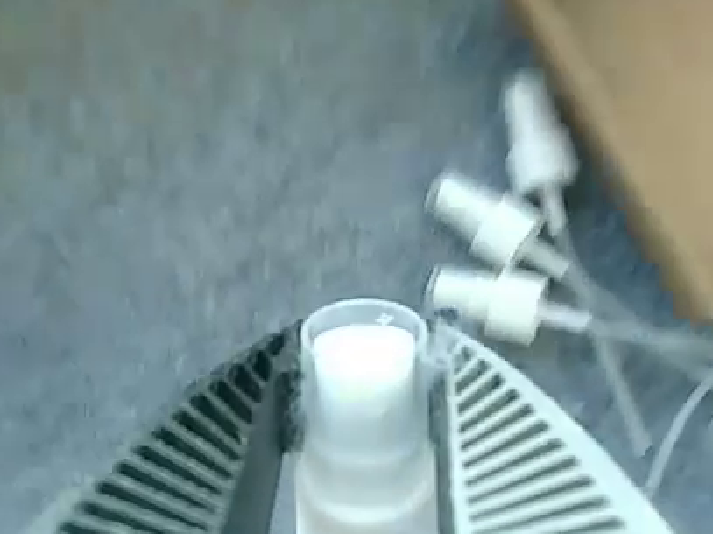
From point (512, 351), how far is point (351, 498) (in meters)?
0.188

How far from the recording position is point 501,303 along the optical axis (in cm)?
28.7

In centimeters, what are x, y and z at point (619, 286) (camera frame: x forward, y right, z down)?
(30.0, 9.8, 0.7)

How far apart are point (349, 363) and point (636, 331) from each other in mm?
205

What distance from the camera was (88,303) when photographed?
34.2 cm

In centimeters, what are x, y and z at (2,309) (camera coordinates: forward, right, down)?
(35.1, -15.8, 1.9)

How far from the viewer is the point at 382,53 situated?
1.077ft

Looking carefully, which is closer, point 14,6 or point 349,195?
point 349,195

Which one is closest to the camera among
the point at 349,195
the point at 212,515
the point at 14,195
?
the point at 212,515

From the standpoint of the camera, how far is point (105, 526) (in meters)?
0.089

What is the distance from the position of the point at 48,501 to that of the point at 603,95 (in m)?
0.280

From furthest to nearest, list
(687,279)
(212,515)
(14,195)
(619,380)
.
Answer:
(14,195)
(619,380)
(687,279)
(212,515)

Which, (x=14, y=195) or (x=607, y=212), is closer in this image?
(x=607, y=212)

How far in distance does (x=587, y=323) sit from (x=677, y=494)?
0.217 feet

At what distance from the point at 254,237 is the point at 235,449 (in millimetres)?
231

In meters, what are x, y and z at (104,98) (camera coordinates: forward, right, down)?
(0.353, -0.114, -0.076)

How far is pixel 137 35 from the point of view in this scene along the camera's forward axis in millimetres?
353

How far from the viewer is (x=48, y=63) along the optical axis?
361 mm

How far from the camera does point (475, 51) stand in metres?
0.320

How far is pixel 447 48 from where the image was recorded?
32.3 centimetres

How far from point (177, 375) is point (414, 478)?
0.723 feet

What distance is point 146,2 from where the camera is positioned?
1.160 feet
